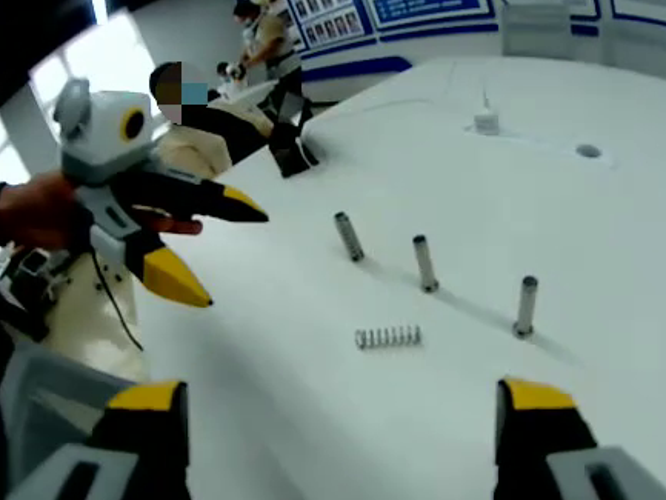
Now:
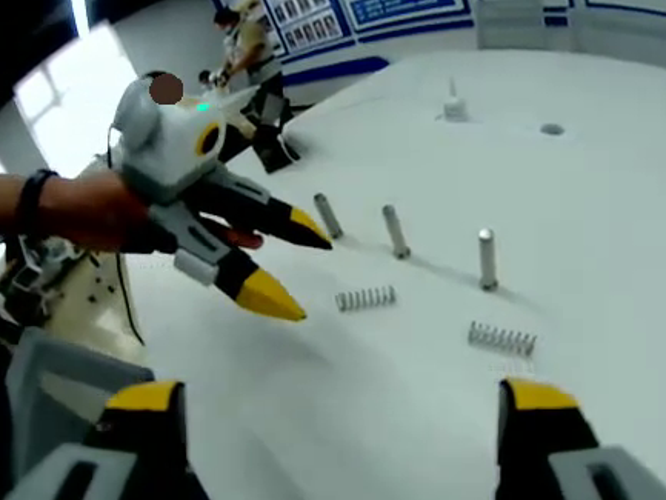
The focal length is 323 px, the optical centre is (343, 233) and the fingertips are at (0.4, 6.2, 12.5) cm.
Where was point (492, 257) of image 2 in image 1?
[533, 304]
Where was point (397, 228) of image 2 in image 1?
[427, 259]
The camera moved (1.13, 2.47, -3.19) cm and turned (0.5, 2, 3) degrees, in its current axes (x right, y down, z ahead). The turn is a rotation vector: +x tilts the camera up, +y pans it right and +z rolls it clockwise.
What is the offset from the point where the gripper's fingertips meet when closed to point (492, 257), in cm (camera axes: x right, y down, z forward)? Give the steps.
Match in image 1: (533, 304)
Lens distortion: too large to triangulate
Depth: about 22.6 cm
Right of the camera: about 11.3 cm
Down from the camera: about 1.8 cm
Offset = (right, down, depth) - fingertips = (11.3, 1.8, 22.6) - (0.4, 6.2, 12.5) = (10.9, -4.4, 10.1) cm
Is that point where the fingertips would close? no
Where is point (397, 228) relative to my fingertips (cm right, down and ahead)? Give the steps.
Match in image 1: (427, 259)
Lens distortion: small
Without the rotation = (427, 259) rotated by (-0.5, -2, -3) degrees = (416, 258)
Shift in y = 258 - 228 = 30 px
Pixels from centre = 258 - 233 = 25 px
Depth = (focal length * move down - pixels from centre * move ahead) / shift = (323 * 2.47 - 25 * (-3.19)) / 30 = (797.81 - (-79.75)) / 30 = 877.56 / 30 = 29.3 cm
Right of the camera = (x - centre x) * depth / focal length = (397 - 343) * 29.3 / 323 = 4.9 cm
Down from the camera = (y - centre y) * depth / focal length = (228 - 233) * 29.3 / 323 = -0.5 cm
Offset = (right, down, depth) - fingertips = (4.9, -0.5, 29.3) - (0.4, 6.2, 12.5) = (4.5, -6.7, 16.8) cm
Is that point where the fingertips would close? no
